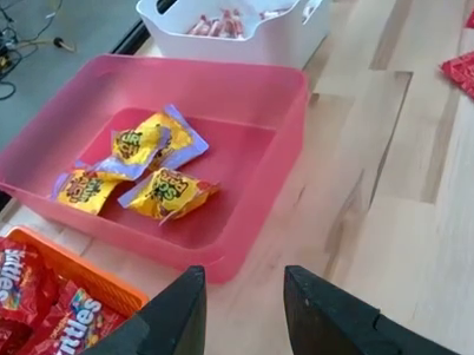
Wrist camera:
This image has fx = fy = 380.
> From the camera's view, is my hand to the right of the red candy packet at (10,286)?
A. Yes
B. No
A
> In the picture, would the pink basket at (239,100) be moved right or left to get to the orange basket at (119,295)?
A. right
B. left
B
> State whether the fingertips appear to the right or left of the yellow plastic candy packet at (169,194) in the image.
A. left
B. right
B
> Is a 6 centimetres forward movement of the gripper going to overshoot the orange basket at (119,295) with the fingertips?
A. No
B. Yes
A
